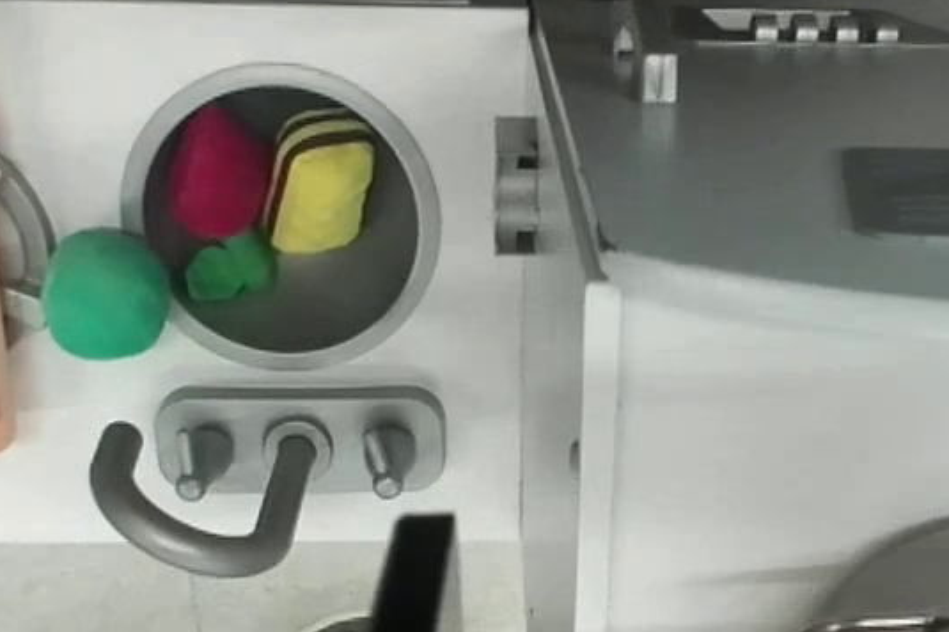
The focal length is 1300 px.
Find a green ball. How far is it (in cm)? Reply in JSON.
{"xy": [109, 281], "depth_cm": 64.6}
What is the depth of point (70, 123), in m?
0.657
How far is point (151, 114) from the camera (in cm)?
65.9
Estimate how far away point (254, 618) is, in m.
1.309
